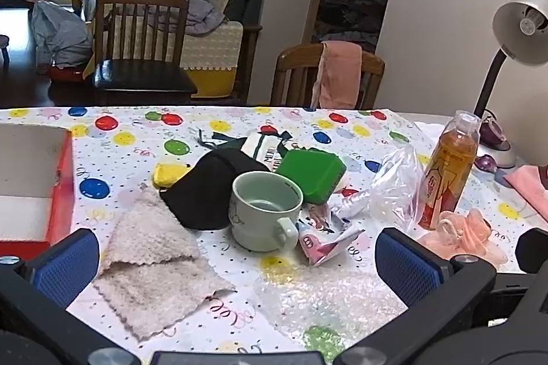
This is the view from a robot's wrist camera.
Which side of the polka-dot cloth near x=118, y=144 would you tap to send it toward the middle of the picture, right or left? Left.
If the image were flipped top to bottom before planning, on which side, right or left, would the polka-dot cloth near x=118, y=144 appear? Left.
